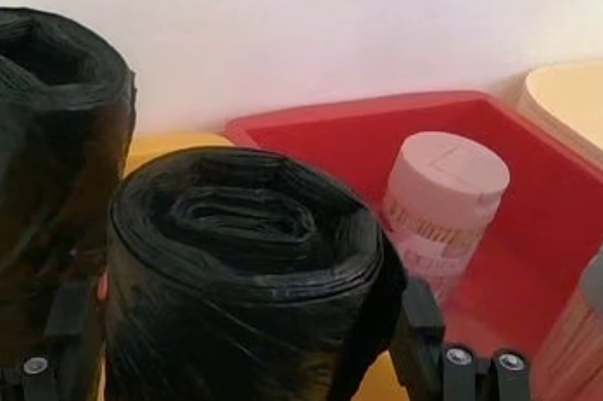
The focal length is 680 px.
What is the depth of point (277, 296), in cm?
13.1
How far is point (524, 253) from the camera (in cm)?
40.8
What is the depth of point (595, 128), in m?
0.505
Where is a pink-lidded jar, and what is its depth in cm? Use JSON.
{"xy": [450, 182], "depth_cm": 31.4}
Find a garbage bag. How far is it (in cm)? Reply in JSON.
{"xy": [246, 320], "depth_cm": 13.2}
